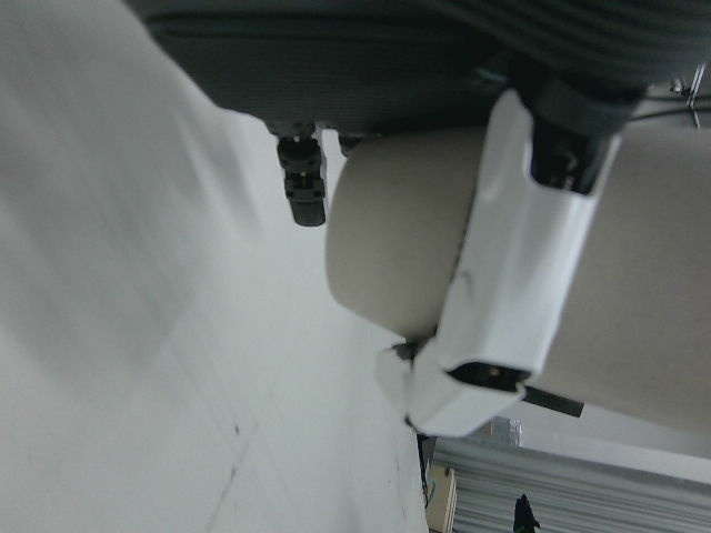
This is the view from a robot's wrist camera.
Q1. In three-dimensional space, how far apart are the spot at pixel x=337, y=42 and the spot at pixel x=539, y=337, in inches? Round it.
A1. 2 in

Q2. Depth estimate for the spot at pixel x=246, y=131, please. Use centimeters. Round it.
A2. 32 cm

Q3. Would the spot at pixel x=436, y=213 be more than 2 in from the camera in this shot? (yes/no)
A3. Yes

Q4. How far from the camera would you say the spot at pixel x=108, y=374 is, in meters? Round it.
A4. 0.23 m

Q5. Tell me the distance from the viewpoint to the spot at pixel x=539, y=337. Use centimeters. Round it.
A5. 8 cm

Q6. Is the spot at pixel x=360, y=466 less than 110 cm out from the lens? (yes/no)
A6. Yes

